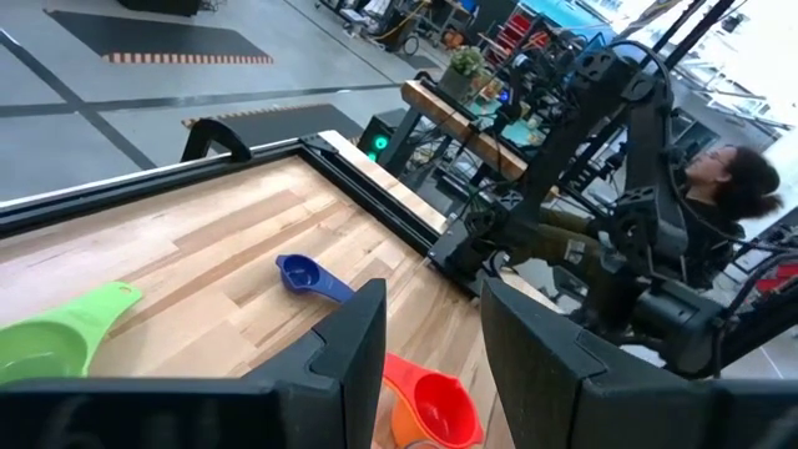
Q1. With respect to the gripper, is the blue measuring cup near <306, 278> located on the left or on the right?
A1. Left.

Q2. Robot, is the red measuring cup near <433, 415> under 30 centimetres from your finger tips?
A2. No.

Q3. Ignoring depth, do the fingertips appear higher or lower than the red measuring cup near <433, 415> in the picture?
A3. Higher.

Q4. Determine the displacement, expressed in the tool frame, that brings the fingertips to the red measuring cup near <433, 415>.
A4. 2.3 centimetres right, 28.5 centimetres down and 24.4 centimetres forward.

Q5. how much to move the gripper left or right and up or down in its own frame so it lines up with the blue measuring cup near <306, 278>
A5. 13.3 centimetres left and 18.0 centimetres down.

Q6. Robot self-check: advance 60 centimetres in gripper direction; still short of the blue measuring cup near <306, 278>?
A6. No.

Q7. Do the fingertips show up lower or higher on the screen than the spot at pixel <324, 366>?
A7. Higher.

